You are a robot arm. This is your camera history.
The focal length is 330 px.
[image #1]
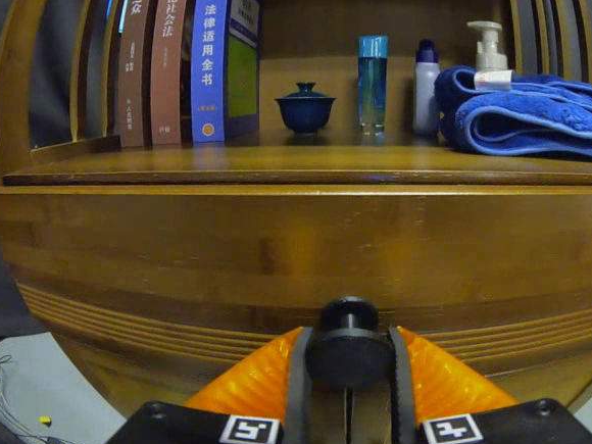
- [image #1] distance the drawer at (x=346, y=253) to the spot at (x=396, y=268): 2.6 cm
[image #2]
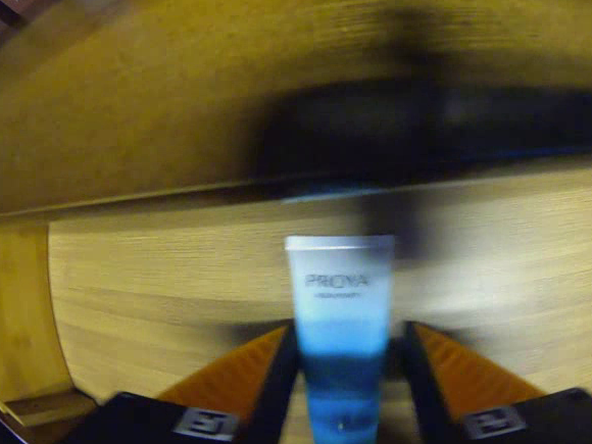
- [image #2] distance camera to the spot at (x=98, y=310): 16.9 cm
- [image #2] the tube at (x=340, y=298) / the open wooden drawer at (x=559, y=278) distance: 9.4 cm
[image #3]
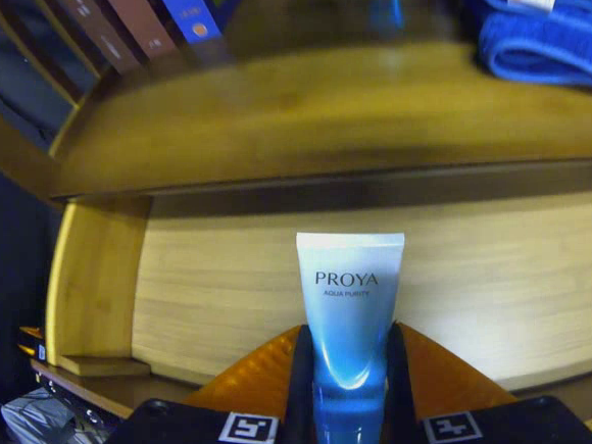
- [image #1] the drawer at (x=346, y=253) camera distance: 15.4 cm
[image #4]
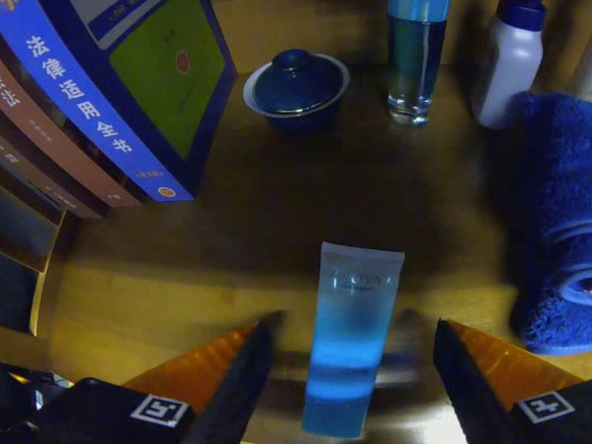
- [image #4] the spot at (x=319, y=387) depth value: 14.1 cm
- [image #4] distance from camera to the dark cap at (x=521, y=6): 11.6 cm
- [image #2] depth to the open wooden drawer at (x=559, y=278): 10.6 cm
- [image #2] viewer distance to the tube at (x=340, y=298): 10.9 cm
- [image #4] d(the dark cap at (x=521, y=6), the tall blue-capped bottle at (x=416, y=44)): 7.2 cm
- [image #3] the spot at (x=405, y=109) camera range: 19.3 cm
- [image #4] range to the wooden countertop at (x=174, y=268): 22.1 cm
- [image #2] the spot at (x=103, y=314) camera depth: 16.7 cm
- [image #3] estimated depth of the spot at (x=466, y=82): 18.8 cm
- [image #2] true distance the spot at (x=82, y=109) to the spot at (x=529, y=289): 27.4 cm
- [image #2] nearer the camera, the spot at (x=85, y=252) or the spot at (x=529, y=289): the spot at (x=529, y=289)
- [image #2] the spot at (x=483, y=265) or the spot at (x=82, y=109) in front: the spot at (x=483, y=265)
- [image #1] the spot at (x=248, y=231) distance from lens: 15.7 cm
